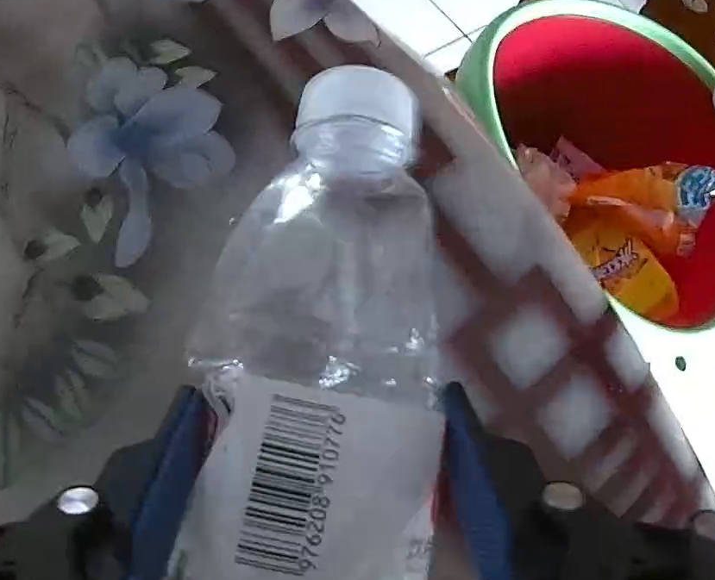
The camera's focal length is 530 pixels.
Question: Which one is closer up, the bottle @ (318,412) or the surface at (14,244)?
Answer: the bottle @ (318,412)

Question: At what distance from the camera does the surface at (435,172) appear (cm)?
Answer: 16.9 cm

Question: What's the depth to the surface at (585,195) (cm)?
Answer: 36.6 cm

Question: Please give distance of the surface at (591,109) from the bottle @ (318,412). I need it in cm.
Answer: 40.3 cm

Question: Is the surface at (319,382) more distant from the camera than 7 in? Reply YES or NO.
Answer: NO

